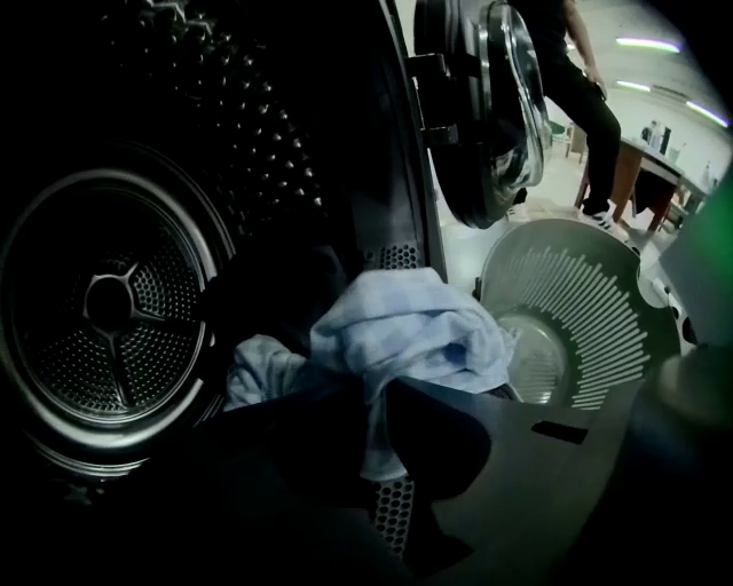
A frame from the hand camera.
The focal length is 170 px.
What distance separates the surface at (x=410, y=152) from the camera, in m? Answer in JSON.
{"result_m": 0.122}
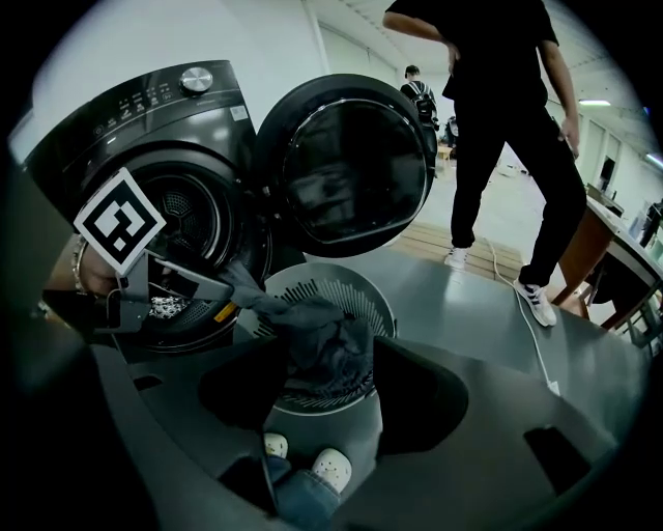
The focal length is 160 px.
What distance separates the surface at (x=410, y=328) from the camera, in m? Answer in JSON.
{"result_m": 0.499}
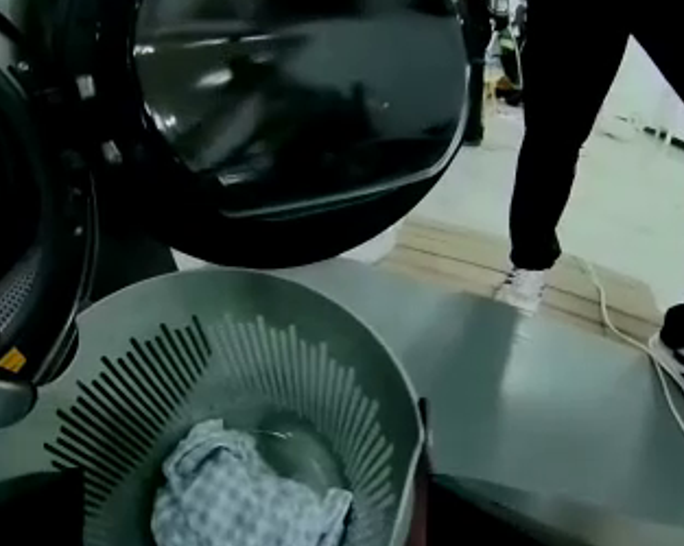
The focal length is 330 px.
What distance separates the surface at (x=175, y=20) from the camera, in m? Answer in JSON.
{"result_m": 0.212}
